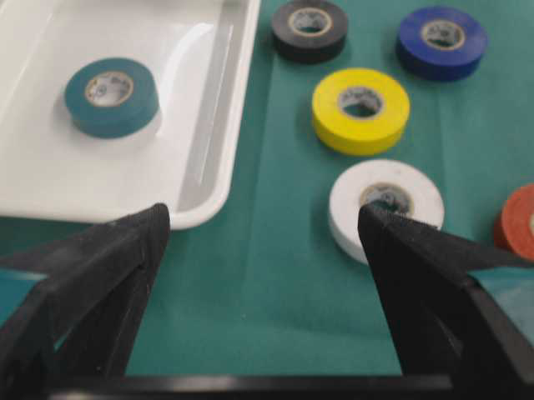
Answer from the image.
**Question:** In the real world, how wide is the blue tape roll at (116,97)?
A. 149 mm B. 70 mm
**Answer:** B. 70 mm

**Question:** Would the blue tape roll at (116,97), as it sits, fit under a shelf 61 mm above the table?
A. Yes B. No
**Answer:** A. Yes

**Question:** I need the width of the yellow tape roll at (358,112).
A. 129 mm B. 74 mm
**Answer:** B. 74 mm

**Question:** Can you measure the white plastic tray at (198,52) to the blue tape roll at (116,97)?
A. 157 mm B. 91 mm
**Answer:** B. 91 mm

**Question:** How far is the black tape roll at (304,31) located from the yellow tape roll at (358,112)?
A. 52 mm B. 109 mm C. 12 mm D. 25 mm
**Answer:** B. 109 mm

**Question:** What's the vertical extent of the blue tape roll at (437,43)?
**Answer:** 19 mm.

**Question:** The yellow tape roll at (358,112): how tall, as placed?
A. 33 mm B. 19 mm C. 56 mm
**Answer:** B. 19 mm

